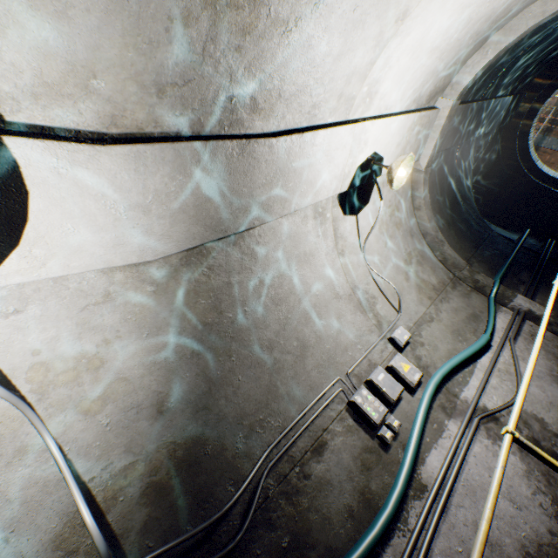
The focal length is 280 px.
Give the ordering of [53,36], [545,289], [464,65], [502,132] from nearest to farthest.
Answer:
1. [53,36]
2. [464,65]
3. [545,289]
4. [502,132]

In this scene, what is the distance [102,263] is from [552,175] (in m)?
12.8

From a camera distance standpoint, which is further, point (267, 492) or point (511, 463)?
point (511, 463)

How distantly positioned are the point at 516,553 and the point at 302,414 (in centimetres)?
225

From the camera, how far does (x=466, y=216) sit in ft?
22.7

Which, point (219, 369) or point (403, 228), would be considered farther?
point (403, 228)

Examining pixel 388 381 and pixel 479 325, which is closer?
pixel 388 381

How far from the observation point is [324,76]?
238 centimetres

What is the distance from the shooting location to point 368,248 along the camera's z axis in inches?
178

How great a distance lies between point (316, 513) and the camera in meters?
2.53

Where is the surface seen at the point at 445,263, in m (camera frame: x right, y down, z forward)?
(3.28, -0.30, 5.47)

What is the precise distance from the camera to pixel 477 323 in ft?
15.4

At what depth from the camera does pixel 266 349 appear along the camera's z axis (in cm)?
315

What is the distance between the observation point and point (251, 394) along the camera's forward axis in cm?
291

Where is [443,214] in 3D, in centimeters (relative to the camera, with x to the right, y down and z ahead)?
(372, -147, 631)

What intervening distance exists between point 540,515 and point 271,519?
2.72 m

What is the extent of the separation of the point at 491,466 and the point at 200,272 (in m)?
3.77

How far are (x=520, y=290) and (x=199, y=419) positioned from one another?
249 inches

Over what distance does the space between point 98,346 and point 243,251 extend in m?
1.51

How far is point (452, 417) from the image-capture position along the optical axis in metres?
3.45

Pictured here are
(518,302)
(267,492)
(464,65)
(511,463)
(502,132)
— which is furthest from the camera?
(502,132)

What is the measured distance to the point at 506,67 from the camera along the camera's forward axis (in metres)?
5.57

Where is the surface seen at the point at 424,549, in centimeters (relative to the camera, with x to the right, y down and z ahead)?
(124, 232, 239)
